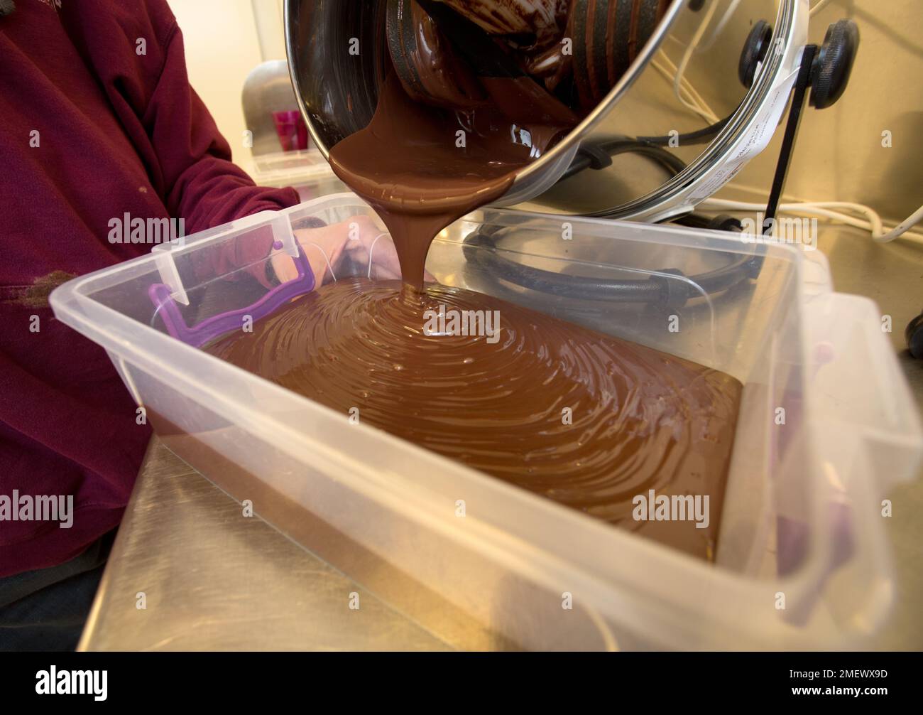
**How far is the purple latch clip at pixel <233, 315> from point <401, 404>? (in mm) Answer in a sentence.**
The actual distance between the purple latch clip at pixel <233, 315> and point <401, 404> is close to 166 millimeters.

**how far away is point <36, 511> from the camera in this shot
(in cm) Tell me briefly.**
Point <36, 511> sits 36.4 centimeters from the camera.

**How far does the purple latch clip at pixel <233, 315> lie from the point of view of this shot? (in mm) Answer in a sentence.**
The camera sees the purple latch clip at pixel <233, 315> at a depth of 405 millimeters.

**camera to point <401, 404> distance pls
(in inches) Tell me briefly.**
The camera sees point <401, 404> at a depth of 12.6 inches.

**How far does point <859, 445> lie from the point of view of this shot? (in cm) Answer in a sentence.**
Seen from the camera, point <859, 445> lies at a depth of 19.4 centimeters.

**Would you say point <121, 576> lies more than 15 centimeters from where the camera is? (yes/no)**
Yes

